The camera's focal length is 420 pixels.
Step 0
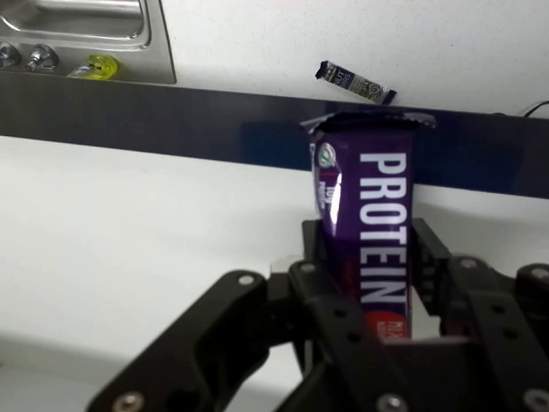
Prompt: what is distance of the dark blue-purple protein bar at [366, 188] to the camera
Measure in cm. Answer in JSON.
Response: {"value_cm": 14.5}

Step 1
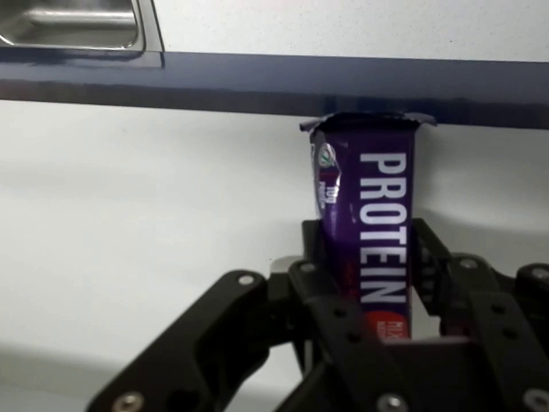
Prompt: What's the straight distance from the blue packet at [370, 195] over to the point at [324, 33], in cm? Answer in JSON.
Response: {"value_cm": 71.1}

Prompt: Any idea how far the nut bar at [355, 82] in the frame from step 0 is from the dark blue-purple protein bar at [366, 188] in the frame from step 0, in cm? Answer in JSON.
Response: {"value_cm": 74.7}

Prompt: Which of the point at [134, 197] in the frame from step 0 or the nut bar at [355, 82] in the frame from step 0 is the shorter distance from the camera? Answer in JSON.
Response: {"value": "point at [134, 197] in the frame from step 0"}

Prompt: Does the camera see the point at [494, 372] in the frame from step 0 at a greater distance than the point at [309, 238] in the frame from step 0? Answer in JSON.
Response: {"value": false}

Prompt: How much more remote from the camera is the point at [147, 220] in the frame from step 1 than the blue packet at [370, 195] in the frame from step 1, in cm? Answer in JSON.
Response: {"value_cm": 8.8}

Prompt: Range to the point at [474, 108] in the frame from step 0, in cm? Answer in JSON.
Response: {"value_cm": 82.3}

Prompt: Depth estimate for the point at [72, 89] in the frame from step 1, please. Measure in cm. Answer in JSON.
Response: {"value_cm": 20.5}

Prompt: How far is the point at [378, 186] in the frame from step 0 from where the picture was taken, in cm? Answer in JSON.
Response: {"value_cm": 14.5}

